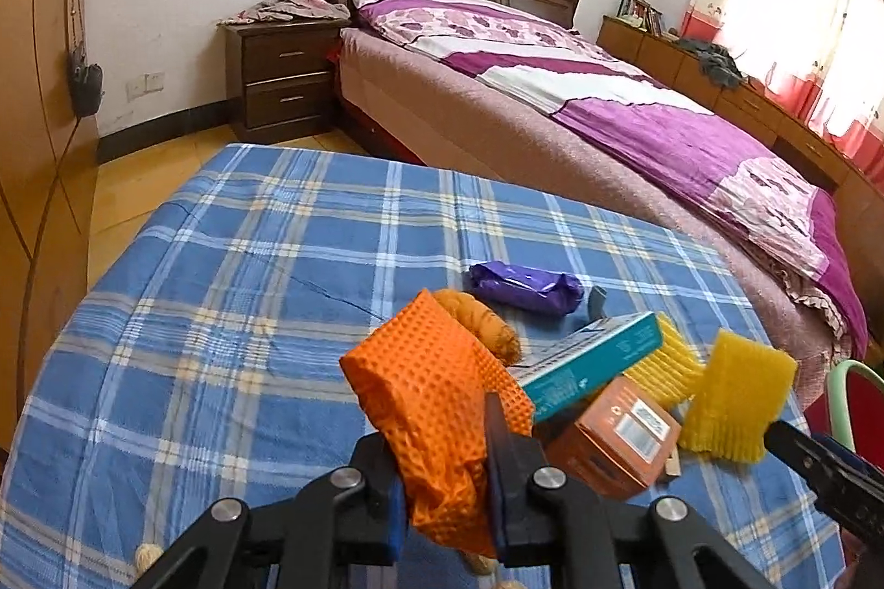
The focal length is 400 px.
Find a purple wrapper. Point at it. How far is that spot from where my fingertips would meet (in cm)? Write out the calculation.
Where the fingertips would meet: pixel (452, 404), depth ≈ 13.1 cm
Purple wrapper: pixel (528, 288), depth ≈ 24.6 cm
Forward = object depth − fingertip depth = 24.6 − 13.1 = 11.5 cm
Right of the fingertips ≈ 4.7 cm
Down from the fingertips ≈ -4.2 cm
Straight-line distance = √(forward² + right² + down²) = √(11.5² + 4.7² + (-4.2)²) = 13.1 cm
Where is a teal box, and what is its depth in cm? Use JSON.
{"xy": [557, 376], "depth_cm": 16.4}
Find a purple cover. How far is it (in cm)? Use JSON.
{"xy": [665, 136], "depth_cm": 84.5}
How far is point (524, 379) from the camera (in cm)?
16.3
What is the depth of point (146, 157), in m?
1.24
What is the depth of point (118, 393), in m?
0.15
